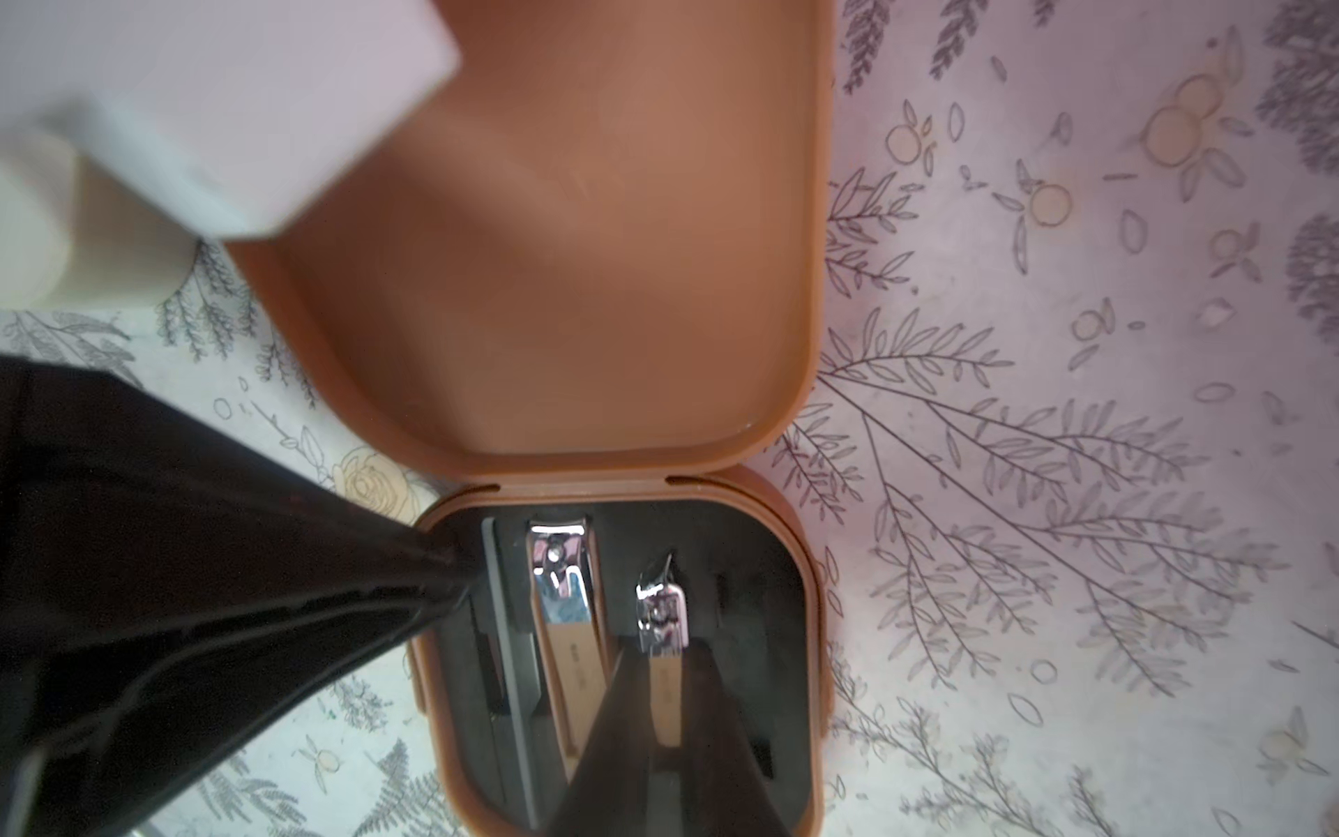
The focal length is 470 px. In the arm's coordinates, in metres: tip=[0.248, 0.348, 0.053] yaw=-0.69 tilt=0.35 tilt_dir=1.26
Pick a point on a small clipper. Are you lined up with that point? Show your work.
Small clipper: pixel (662, 605)
Where the gripper would land: (677, 614)
Offset right in the image: about -0.003 m
Offset up in the image: about 0.001 m
Image right, in the arm's axes = (cos(yaw), sin(yaw)) = (cos(-0.69), sin(-0.69)) = (0.771, -0.637)
Image up, in the arm's axes = (-sin(yaw), cos(yaw)) = (0.637, 0.771)
Move = offset right * image right + offset up * image up = -0.003 * (0.771, -0.637) + 0.001 * (0.637, 0.771) = (-0.002, 0.003) m
New position = tip + move = (0.248, 0.348) + (-0.002, 0.003) = (0.246, 0.351) m
Length of the move = sqrt((-0.002)^2 + 0.003^2) = 0.004 m
Lined up (within 0.02 m)? 0.004 < 0.02, so yes
